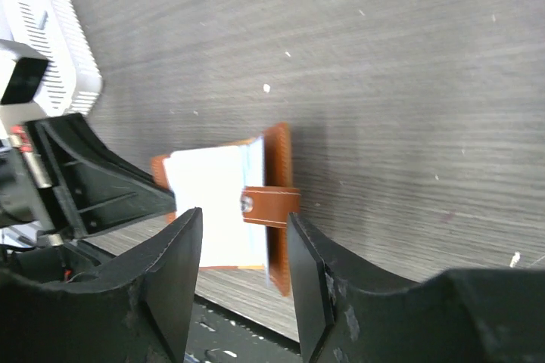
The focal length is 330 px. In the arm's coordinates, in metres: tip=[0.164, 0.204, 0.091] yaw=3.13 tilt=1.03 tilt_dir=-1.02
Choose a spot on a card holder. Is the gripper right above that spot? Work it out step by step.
Card holder: at (271, 200)
Spot straight below the gripper: (335, 201)
Offset right in the image ≈ -0.021 m
Offset up in the image ≈ 0.002 m
Image right, in the arm's axes = (cos(yaw), sin(yaw)) = (cos(3.13), sin(3.13)) = (-1.000, 0.012)
Image up, in the arm's axes = (-sin(yaw), cos(yaw)) = (-0.012, -1.000)
Move = offset right · image right + offset up · image up = -0.021 · (-1.000, 0.012) + 0.002 · (-0.012, -1.000) = (0.021, -0.002) m
New position = tip + move = (0.164, 0.204) + (0.021, -0.002) = (0.185, 0.202) m
Distance to move = √(0.021² + (-0.002)²) = 0.021 m
Lined up (within 0.02 m)? 0.021 ≥ 0.02, so no
